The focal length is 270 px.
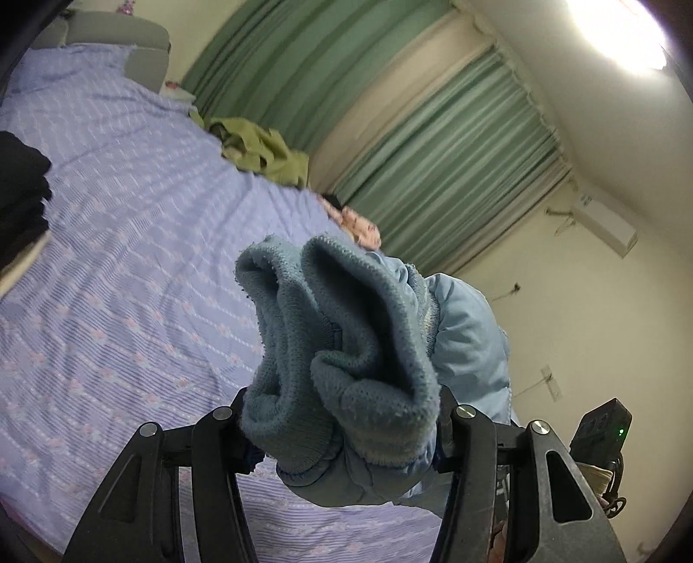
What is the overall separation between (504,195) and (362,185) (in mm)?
1424

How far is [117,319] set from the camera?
33.0 centimetres

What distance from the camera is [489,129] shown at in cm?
175.0

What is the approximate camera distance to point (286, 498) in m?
0.333

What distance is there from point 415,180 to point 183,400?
2.254m

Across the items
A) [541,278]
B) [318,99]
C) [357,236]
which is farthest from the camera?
[541,278]

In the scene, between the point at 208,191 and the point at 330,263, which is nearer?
the point at 330,263

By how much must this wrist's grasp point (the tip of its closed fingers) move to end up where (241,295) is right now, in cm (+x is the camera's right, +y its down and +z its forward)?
(-23.3, -3.3, 44.9)

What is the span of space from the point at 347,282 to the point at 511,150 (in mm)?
2724

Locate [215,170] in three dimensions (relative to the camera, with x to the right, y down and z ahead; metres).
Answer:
(-0.473, -0.460, 0.834)

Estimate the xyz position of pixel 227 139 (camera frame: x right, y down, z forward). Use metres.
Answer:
(-0.560, -0.749, 1.042)

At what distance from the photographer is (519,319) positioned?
6.877ft

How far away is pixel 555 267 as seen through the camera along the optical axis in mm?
1984

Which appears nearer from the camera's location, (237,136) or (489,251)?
(237,136)

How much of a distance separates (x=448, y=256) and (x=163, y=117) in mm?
2644

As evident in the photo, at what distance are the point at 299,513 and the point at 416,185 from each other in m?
2.314

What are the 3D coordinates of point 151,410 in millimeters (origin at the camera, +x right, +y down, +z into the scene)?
(-286, 174, 295)

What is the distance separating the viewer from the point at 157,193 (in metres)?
0.547

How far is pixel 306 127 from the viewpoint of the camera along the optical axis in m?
1.812

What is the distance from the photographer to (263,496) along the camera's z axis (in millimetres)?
311

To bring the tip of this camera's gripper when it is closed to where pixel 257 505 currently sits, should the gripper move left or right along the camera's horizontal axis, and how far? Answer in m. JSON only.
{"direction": "left", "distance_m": 0.132}

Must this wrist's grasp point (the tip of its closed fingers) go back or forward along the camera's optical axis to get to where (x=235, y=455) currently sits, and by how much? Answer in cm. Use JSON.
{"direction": "back", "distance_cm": 6.7}

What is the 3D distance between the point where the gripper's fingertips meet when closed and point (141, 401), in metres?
0.365

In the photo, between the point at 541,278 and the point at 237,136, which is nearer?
the point at 237,136

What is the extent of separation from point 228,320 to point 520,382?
7.379 feet

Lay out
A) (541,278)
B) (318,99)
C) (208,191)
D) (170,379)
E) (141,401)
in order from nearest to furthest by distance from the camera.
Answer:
(141,401)
(170,379)
(208,191)
(318,99)
(541,278)

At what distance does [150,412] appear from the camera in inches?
11.50
